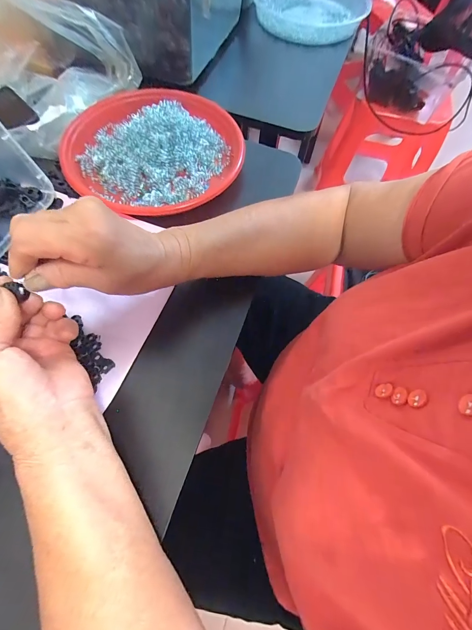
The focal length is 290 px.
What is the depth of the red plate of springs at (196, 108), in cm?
38.9
